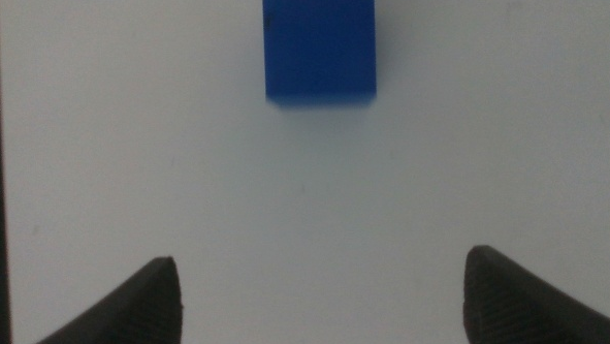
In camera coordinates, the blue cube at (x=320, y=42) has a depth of twenty-one centimetres.
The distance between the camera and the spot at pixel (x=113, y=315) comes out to nine centimetres.
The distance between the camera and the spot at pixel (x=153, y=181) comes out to twenty-seven centimetres.
